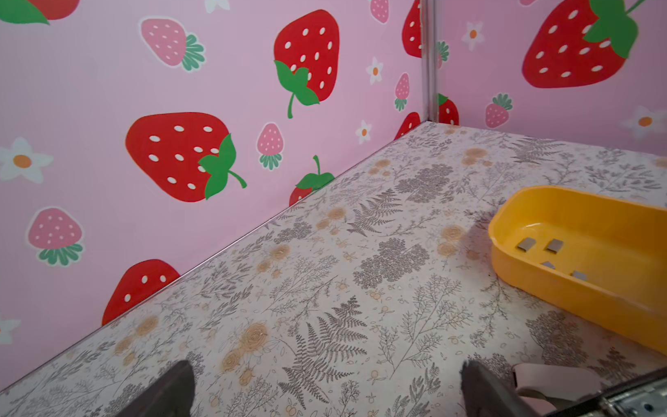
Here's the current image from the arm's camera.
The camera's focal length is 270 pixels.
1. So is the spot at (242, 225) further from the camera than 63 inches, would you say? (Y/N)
N
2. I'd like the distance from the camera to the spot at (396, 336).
roughly 14.2 inches
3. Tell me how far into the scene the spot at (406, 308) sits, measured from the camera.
roughly 15.3 inches
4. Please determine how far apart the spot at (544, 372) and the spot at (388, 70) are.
roughly 28.4 inches
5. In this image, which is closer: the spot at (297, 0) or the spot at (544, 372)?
the spot at (544, 372)
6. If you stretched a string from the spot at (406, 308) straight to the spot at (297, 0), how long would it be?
roughly 23.3 inches
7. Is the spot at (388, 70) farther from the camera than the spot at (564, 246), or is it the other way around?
the spot at (388, 70)
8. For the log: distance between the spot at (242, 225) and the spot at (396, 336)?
roughly 16.9 inches
